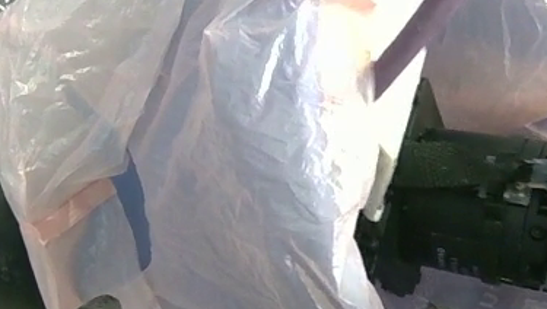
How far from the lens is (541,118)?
0.988ft

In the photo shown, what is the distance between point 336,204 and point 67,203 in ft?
0.330

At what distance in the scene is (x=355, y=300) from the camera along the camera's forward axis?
13.8 cm

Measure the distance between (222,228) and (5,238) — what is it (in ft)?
0.812

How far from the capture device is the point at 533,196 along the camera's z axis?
0.214m

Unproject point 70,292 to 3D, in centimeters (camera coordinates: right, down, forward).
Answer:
(-7.0, 4.7, 21.3)

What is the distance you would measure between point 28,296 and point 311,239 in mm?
274

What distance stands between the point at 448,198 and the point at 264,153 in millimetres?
112

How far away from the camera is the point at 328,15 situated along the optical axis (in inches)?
5.73

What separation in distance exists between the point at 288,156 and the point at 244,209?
0.056ft

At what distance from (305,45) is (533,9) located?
7.13 inches

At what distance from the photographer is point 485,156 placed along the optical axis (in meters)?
0.226

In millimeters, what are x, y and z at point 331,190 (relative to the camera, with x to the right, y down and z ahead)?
(13, 8, 135)

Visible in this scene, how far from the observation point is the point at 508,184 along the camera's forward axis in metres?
0.218

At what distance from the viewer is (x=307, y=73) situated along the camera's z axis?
13.8 cm

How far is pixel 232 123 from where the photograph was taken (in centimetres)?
13.8

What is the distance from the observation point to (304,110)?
0.447 feet

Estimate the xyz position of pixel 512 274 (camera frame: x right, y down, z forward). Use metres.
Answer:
(0.087, 0.044, 0.224)
